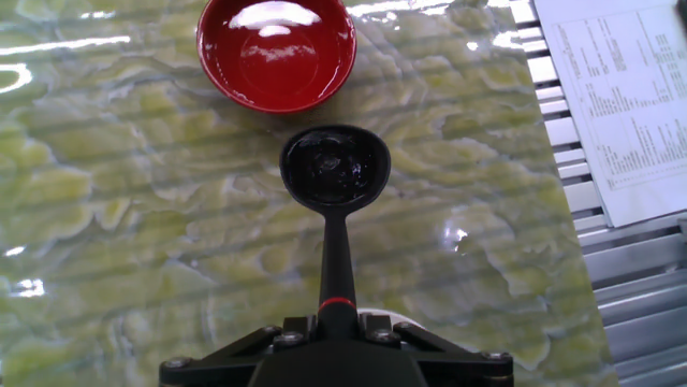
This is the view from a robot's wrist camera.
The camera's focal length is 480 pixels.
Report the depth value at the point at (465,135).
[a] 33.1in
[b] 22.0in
b
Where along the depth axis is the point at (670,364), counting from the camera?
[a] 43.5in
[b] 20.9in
b
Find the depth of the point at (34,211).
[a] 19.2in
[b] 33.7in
a
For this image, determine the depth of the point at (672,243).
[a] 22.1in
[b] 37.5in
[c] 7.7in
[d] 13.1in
a
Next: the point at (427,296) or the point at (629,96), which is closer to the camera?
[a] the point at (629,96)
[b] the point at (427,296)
b
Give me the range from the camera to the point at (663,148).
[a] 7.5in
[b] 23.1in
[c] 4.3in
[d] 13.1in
b
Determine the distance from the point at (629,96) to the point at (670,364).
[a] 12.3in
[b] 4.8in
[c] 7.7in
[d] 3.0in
a
